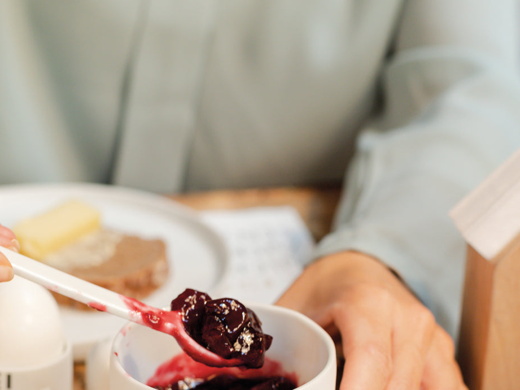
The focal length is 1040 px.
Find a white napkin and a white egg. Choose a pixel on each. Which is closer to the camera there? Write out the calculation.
White napkin: pixel (261, 250), depth ≈ 70.7 cm
White egg: pixel (14, 325), depth ≈ 46.3 cm
Compare the depths: 46.3 < 70.7
Closer to the camera: white egg
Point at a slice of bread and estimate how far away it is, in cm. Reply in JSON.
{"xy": [93, 251], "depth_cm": 68.1}
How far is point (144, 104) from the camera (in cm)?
76.5
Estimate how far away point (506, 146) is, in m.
0.651
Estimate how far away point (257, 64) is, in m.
0.798
